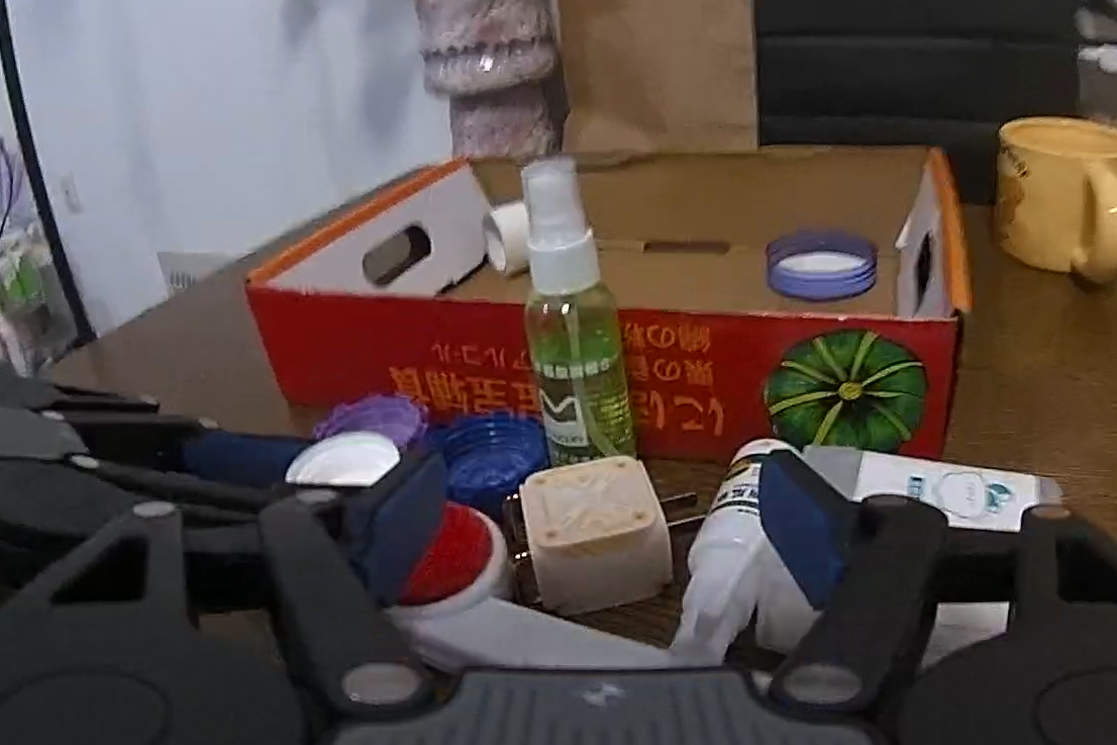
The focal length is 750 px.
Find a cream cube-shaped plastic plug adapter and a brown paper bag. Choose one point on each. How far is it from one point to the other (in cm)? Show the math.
Cream cube-shaped plastic plug adapter: at (599, 533), depth ≈ 22.0 cm
Brown paper bag: at (654, 22), depth ≈ 63.7 cm
Difference across the image ≈ 31.1 cm
Depth difference = 63.7 − 22.0 = 41.7 cm
Total distance = √(difference across the image² + depth difference²) = √(31.1² + 41.7²) = 52.0 cm
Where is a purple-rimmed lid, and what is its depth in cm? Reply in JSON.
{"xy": [821, 265], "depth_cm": 42.7}
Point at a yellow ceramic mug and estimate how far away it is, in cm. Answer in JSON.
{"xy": [1069, 199], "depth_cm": 38.1}
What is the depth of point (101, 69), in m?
1.170
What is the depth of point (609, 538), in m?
0.219
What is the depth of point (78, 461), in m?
0.149
